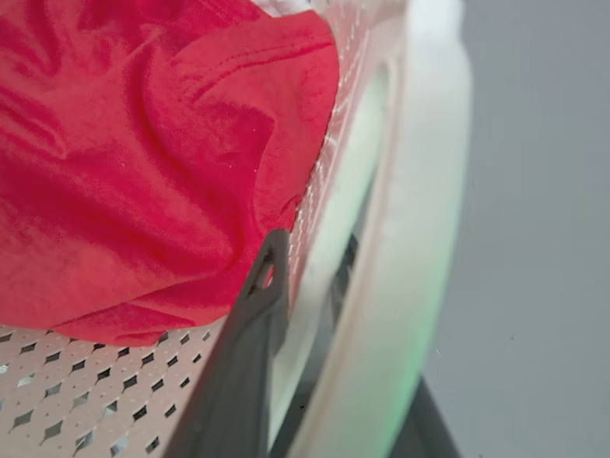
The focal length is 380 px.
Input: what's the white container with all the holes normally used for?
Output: Holding laundry
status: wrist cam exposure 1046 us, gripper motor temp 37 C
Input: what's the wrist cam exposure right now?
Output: 1046 us
Input: The crumpled red garment at pixel (79, 136) — depth? A rough figure will do.
Output: ~19 cm
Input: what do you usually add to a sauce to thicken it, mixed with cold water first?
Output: Cornstarch
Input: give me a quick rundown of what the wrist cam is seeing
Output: The camera is looking down over the thick, pale rim of a white perforated basket, with crumpled red fabric inside it. Dark gripper fingers come in from the bottom and sit around the rim. To the right is a plain grey surface.
